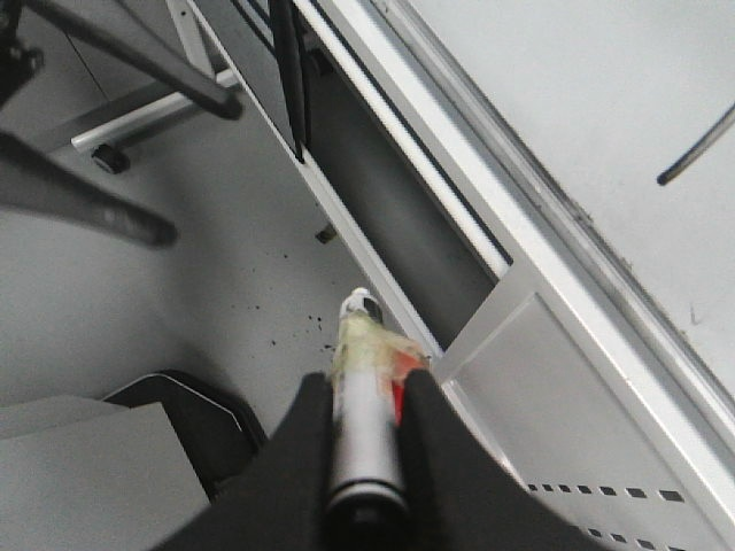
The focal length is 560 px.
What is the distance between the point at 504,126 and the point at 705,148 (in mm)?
100

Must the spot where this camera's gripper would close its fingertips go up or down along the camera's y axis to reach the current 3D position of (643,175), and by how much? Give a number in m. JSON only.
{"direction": "up", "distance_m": 0.063}

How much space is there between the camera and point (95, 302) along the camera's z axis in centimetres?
109.5

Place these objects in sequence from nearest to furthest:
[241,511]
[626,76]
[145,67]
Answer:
[241,511] < [145,67] < [626,76]

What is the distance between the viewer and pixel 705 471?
10.09 inches

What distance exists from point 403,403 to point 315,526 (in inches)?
1.44

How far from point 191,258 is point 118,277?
0.462 ft

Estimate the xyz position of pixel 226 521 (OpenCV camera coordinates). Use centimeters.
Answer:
(-1.7, 3.0, 6.6)

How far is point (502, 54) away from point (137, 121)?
1123 mm

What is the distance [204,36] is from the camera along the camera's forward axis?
1.078 m

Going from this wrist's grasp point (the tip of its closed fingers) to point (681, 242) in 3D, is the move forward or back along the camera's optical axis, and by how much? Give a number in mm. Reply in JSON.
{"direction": "forward", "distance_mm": 80}

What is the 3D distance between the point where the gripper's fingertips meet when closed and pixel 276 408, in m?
0.956

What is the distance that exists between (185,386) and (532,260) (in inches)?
29.80

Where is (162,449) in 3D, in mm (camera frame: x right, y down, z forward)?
(-276, 245, 747)

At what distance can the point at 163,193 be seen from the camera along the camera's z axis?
1.193 meters

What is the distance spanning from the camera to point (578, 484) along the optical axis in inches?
17.06

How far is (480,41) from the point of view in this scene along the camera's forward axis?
0.242m

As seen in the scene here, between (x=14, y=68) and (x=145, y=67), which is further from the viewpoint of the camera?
(x=14, y=68)

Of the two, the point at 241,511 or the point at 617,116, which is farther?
the point at 617,116

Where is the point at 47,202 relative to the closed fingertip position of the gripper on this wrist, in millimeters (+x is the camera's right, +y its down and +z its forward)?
(-84, -47, 28)

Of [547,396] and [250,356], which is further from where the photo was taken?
[250,356]

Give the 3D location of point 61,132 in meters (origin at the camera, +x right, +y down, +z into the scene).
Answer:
(-0.634, -0.268, 1.159)

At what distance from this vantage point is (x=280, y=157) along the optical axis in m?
1.235

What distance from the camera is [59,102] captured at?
1084 millimetres

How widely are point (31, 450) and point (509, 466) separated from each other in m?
0.475

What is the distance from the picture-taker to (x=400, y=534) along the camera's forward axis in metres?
0.080

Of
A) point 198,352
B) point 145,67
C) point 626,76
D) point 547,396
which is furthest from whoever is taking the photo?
point 198,352
